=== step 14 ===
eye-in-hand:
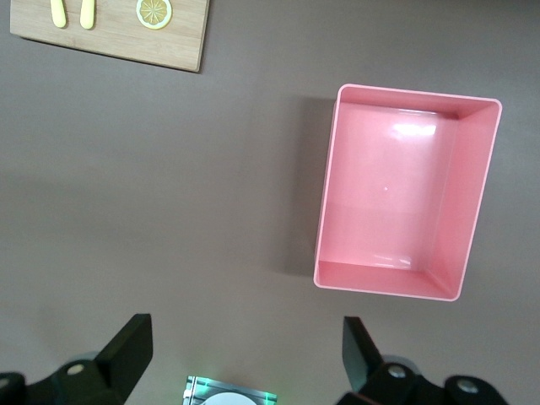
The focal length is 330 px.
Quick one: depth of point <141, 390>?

70.9 cm.

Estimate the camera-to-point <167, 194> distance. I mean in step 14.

62.2 cm.

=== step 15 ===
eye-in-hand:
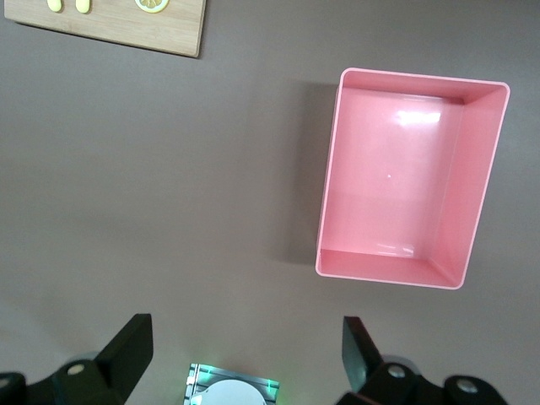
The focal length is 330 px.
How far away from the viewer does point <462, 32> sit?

53.5 cm.

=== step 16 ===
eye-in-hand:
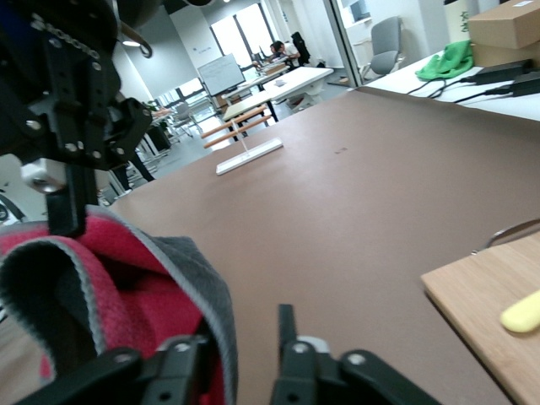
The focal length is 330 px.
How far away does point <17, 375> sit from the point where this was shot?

52.9 cm.

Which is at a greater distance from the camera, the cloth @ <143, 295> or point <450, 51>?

Point <450, 51>.

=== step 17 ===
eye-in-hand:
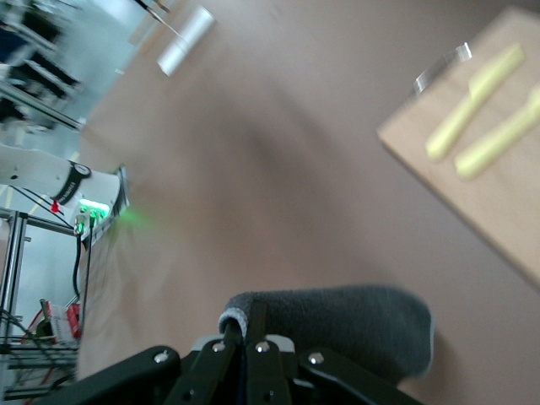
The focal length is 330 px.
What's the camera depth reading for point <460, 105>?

43.8 cm.

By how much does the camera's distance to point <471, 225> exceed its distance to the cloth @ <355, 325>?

19.7 cm.

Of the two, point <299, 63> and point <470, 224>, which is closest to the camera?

Point <470, 224>.

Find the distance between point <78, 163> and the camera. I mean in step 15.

61.7 cm.

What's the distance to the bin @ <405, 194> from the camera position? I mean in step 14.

60.0 cm.

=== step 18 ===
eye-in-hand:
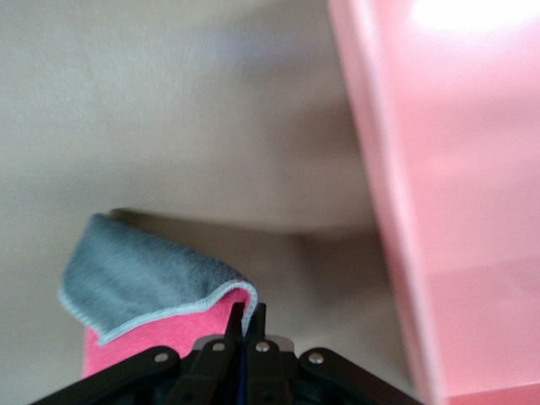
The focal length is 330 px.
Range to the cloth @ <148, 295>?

18.4 cm.

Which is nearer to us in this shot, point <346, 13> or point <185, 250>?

Point <346, 13>.

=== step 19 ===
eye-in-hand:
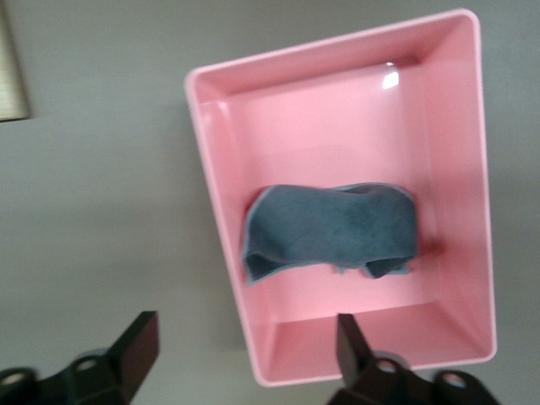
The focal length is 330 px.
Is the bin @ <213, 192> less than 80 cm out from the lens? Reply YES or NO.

YES.

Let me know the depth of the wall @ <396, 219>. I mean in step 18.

20.8 cm.

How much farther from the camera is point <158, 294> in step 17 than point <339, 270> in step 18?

47.8 cm.

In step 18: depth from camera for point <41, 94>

19.7 cm.

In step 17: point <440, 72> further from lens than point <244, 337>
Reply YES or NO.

YES.

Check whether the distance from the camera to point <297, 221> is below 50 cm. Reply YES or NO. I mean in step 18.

YES.

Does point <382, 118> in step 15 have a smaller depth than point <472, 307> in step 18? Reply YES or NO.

NO.

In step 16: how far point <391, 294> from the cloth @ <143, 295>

26.7 cm.

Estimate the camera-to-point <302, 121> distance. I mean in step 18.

19.4 cm.

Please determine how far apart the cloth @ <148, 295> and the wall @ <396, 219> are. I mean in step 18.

15.7 cm.

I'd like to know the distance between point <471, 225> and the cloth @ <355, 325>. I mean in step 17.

27.9 cm.

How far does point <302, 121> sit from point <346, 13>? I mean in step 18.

6.1 cm.

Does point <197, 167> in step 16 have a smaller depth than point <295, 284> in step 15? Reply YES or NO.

NO.

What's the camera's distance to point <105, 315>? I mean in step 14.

67.7 cm.

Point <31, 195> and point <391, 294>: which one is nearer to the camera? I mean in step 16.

Point <391, 294>.

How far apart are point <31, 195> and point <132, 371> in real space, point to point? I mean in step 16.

82.5 cm.

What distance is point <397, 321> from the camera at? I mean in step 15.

65.3 cm.

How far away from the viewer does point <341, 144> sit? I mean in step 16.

84.6 cm.

